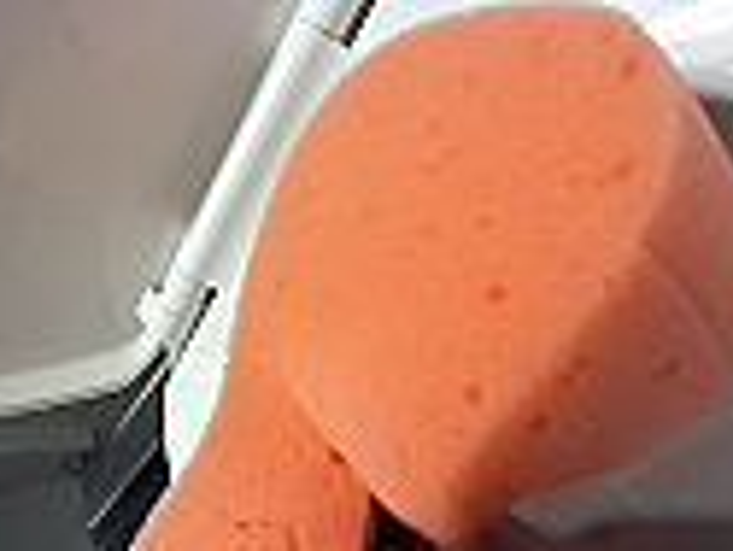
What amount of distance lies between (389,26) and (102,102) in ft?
0.389

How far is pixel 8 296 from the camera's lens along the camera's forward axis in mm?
219

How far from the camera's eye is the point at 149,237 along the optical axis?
24.1 centimetres

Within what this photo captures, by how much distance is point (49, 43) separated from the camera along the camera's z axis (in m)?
0.177

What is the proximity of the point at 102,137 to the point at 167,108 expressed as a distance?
0.095ft

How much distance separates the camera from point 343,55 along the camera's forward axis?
0.706ft

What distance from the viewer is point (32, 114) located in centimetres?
18.6

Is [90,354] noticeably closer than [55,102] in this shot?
No

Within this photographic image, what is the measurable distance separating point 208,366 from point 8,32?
0.529 feet

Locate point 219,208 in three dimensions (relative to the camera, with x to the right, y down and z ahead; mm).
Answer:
(-68, -31, 233)

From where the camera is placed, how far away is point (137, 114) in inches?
8.12

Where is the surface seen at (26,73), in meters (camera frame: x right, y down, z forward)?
(-0.124, -0.074, 0.178)

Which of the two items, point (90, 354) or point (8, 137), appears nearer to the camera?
point (8, 137)

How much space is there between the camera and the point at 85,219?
219 mm

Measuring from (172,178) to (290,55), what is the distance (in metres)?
0.076

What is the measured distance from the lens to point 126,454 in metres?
0.900

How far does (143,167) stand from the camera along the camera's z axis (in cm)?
22.0

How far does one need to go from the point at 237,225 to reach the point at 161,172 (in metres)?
0.041

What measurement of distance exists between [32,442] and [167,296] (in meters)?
0.681

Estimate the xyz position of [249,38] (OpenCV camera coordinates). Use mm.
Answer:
(-49, -100, 212)
